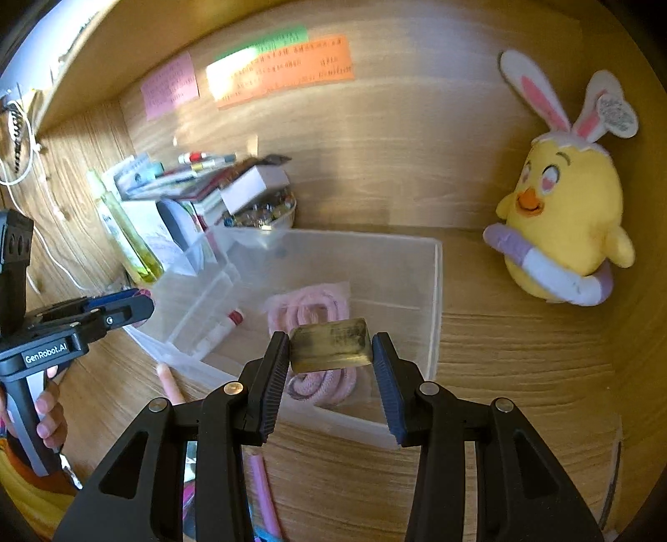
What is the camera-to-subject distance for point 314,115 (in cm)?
28.8

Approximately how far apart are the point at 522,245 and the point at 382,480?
217 millimetres

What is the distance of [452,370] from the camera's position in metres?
0.190

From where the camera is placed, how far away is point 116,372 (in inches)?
9.10

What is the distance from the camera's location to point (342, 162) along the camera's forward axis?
0.324 metres

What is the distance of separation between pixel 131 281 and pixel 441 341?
0.488m

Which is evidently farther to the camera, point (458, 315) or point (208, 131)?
point (208, 131)

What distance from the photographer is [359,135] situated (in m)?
0.292

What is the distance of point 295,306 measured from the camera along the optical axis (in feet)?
0.780

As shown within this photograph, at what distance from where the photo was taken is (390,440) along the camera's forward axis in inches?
5.49

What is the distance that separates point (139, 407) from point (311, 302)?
226 millimetres

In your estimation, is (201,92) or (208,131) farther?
(208,131)

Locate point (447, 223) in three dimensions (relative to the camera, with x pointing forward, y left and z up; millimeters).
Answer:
(336, -170, 77)

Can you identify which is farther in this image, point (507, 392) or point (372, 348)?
point (507, 392)

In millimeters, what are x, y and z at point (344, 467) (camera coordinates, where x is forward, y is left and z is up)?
(148, -12, -136)

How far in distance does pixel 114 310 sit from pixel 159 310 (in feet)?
0.309

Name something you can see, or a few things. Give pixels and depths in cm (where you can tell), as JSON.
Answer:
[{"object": "small olive block", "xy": [329, 345], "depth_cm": 11.5}, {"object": "pink cord", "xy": [310, 311]}, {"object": "yellow chick toy", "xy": [562, 233]}]

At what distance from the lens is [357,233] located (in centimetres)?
22.7
